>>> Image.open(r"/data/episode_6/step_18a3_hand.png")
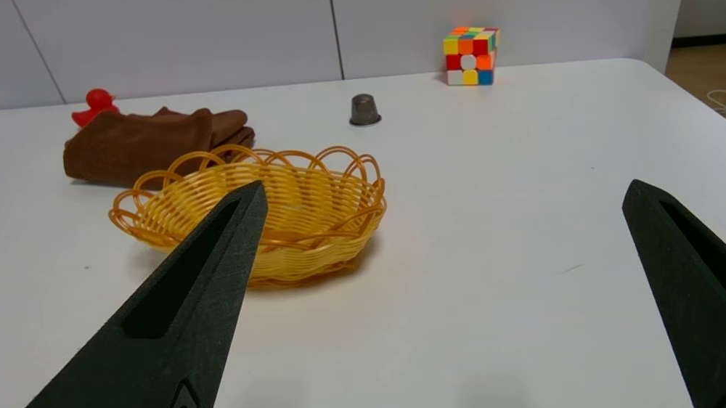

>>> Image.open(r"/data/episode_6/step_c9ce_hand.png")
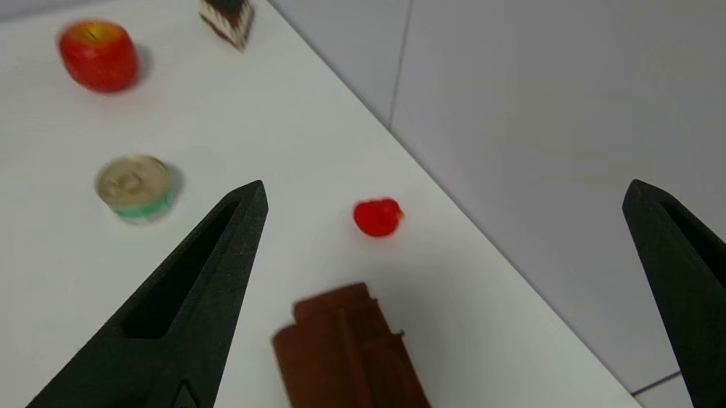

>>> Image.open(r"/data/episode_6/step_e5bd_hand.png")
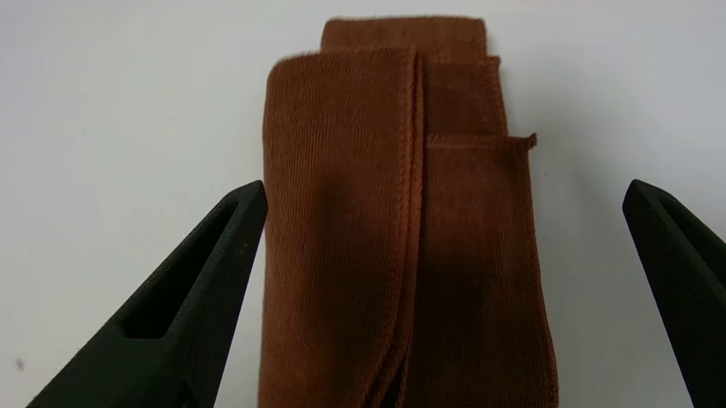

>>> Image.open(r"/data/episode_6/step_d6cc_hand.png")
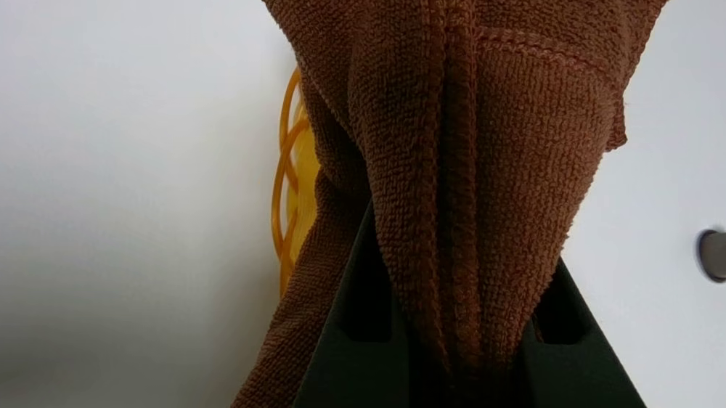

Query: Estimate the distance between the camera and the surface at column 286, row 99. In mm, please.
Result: In camera coordinates, the surface at column 286, row 99 has a depth of 224 mm.
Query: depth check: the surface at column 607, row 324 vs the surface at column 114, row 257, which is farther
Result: Between the surface at column 607, row 324 and the surface at column 114, row 257, the more distant from the lens is the surface at column 607, row 324.
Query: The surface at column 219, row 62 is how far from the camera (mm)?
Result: From the viewpoint of this photo, the surface at column 219, row 62 is 220 mm away.
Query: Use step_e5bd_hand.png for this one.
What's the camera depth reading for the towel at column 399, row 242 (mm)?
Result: From the lens, the towel at column 399, row 242 is about 162 mm away.
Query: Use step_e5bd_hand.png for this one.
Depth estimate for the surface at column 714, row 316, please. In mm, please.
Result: The distance from the camera to the surface at column 714, row 316 is 76 mm.
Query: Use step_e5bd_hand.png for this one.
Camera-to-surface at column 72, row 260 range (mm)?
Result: In camera coordinates, the surface at column 72, row 260 has a depth of 214 mm.
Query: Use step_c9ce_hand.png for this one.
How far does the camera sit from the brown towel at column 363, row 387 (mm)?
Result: The brown towel at column 363, row 387 appears at a camera distance of 366 mm.
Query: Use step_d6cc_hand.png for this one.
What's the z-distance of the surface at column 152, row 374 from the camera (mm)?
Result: From where the picture was taken, the surface at column 152, row 374 is about 181 mm away.
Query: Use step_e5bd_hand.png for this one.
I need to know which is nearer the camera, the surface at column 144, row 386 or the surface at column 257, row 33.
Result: Out of the surface at column 144, row 386 and the surface at column 257, row 33, closest to the camera is the surface at column 144, row 386.
